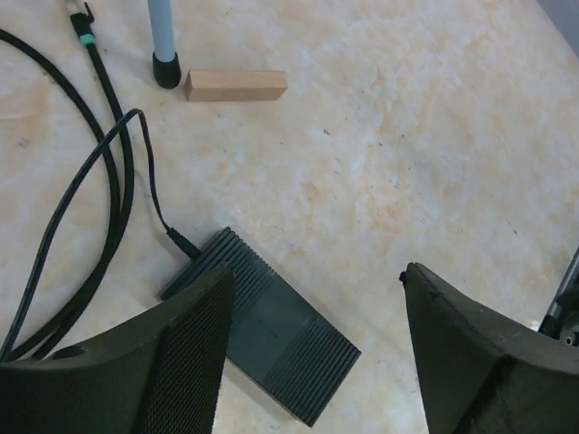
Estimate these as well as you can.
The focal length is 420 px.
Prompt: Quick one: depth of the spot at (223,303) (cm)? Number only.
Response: 13.3

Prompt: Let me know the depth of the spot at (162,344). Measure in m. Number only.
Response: 0.084

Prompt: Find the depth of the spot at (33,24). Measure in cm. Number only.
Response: 29.9

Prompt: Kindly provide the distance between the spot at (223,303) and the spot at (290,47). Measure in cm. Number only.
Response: 29.7

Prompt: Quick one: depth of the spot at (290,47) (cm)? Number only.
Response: 37.0

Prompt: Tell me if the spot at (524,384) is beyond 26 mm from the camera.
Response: yep

